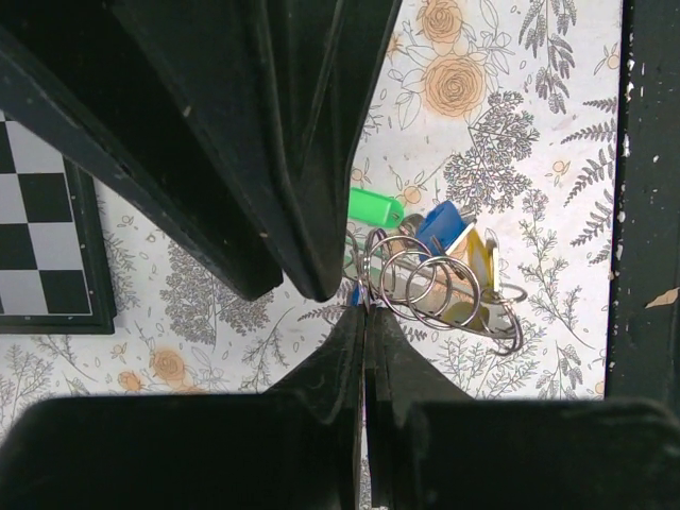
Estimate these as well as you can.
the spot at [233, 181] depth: 7.3 cm
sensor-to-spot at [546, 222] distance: 31.2 cm
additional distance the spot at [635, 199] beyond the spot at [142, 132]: 22.6 cm
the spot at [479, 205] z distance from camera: 31.6 cm
